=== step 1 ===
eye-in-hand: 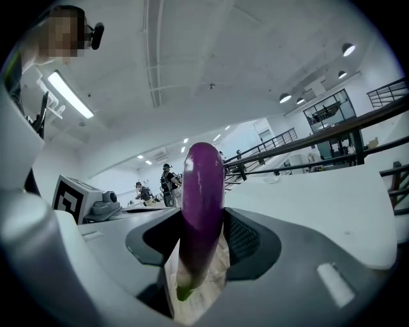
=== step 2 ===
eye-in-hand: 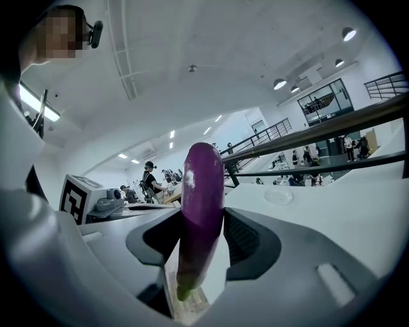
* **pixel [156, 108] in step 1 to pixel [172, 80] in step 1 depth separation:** 53 cm
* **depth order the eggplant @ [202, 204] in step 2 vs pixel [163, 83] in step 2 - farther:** pixel [163, 83] in step 2
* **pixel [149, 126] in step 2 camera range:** 209 cm
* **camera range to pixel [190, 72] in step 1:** 188 cm
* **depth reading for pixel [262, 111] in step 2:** 421 cm
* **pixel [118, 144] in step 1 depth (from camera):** 212 cm
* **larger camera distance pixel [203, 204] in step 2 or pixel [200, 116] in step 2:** pixel [200, 116] in step 2
